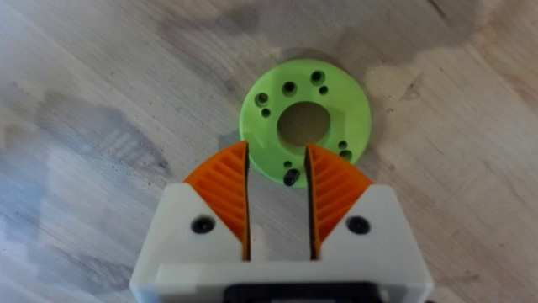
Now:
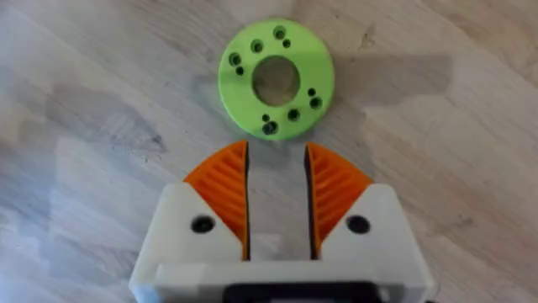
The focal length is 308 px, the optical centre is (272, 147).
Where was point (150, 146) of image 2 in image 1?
[154, 169]
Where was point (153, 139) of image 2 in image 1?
[158, 163]
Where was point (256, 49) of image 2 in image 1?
[289, 91]
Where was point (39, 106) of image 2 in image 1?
[28, 112]
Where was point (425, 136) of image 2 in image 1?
[451, 196]
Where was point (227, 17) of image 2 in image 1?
[257, 42]
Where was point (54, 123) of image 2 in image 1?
[46, 133]
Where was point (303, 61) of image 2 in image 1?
[338, 111]
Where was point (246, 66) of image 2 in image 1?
[274, 108]
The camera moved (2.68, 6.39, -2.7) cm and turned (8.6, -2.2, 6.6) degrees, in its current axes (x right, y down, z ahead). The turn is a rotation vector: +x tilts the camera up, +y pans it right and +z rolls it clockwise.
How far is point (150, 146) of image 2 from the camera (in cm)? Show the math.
In image 1: (154, 169)
Lens distortion: small
Without the rotation = (154, 169) rotated by (-8.6, 2.2, -6.6) degrees = (171, 229)
Shift in y = 229 - 146 = 83 px
Pixels from centre = 229 - 147 = 82 px
Depth = (focal length * move down - pixels from centre * move ahead) / shift = (308 * 6.39 - 82 * (-2.7)) / 83 = (1968.12 - (-221.4)) / 83 = 2189.52 / 83 = 26.4 cm
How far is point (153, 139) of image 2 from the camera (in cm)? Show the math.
In image 1: (158, 163)
Lens distortion: small
Without the rotation = (158, 163) rotated by (-8.6, 2.2, -6.6) degrees = (174, 222)
Shift in y = 222 - 139 = 83 px
Pixels from centre = 222 - 147 = 75 px
Depth = (focal length * move down - pixels from centre * move ahead) / shift = (308 * 6.39 - 75 * (-2.7)) / 83 = (1968.12 - (-202.5)) / 83 = 2170.62 / 83 = 26.2 cm
